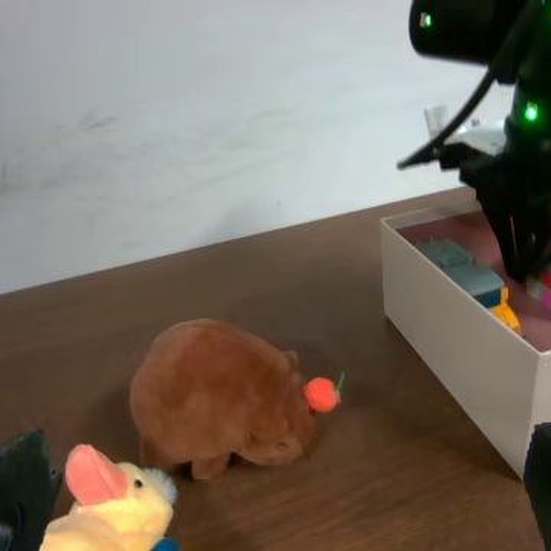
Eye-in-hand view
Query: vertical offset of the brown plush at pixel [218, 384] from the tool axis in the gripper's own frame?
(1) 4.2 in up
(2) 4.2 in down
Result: (2)
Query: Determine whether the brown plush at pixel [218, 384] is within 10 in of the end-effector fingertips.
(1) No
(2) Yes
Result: (2)
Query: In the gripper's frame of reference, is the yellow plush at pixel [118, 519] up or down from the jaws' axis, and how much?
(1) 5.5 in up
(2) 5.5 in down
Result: (2)
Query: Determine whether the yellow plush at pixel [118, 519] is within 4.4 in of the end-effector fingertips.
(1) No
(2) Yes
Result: (1)
